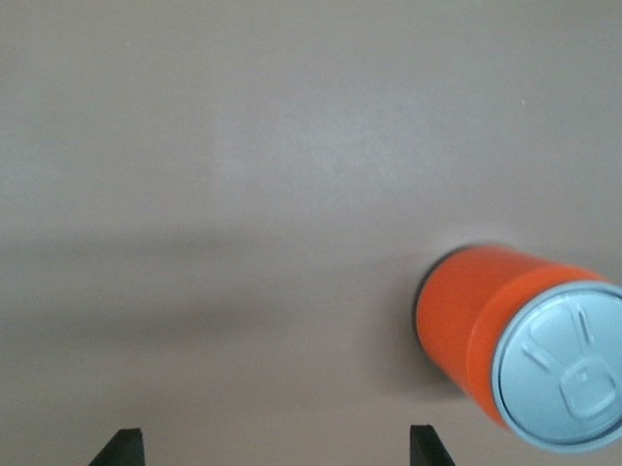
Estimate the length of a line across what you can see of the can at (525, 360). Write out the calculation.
Real size ≈ 16.5 cm
Endpoints: (490, 416), (584, 268)
Size in pixels = √((584 - 490)² + (416 - 268)²) = 175 px
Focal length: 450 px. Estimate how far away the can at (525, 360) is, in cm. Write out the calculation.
Distance from the camera = focal length × real size / size in pixels = 450 × 16.5 / 175 = 42.4 cm
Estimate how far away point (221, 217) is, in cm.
56.8
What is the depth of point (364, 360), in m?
0.614
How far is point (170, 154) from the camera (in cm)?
55.1
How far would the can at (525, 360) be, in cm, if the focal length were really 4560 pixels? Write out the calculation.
Distance from the camera = focal length × real size / size in pixels = 4560 × 16.5 / 175 = 429.9 cm
